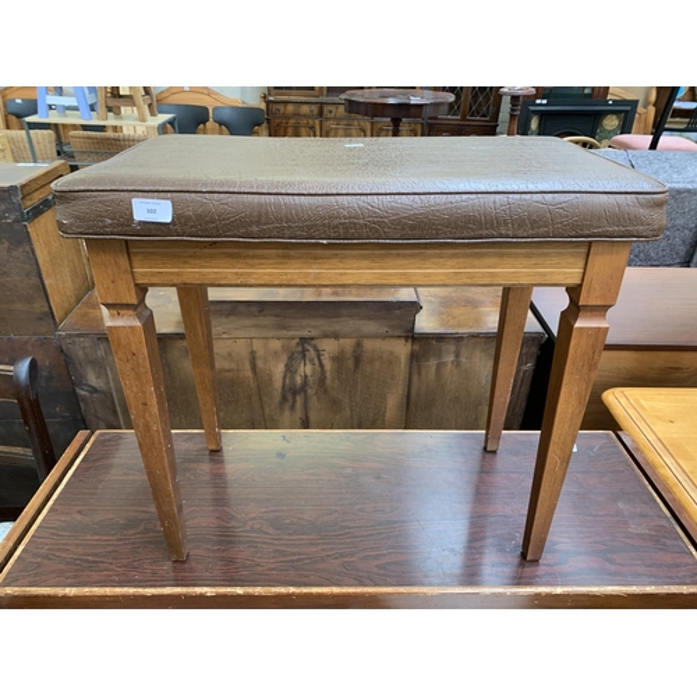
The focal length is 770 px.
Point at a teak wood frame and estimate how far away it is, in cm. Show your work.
Location: (358, 268)
Opposite edges: (108, 331), (605, 331)
Size in the image = 605 - 108 = 497 px
Real size ≈ 47.7 cm
Distance = focal length · real size / size in the image = 770 · 47.7 / 497 = 73.9 cm
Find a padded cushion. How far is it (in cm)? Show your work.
Location: (364, 190)
Opposite edges: (55, 190), (665, 194)
Size in the image = √((665 - 55)² + (194 - 190)²) = 610 px
Real size ≈ 55.2 cm
Distance = focal length · real size / size in the image = 770 · 55.2 / 610 = 69.7 cm
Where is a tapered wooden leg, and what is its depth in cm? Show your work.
Location: (141, 382)
Opposite edges: (108, 240), (183, 558)
Size in the image = √((183 - 108)² + (558 - 240)²) = 327 px
Real size ≈ 32.7 cm
Distance = focal length · real size / size in the image = 770 · 32.7 / 327 = 77.0 cm
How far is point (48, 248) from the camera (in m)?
1.160
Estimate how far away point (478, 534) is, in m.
0.945
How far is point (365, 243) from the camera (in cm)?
70.9
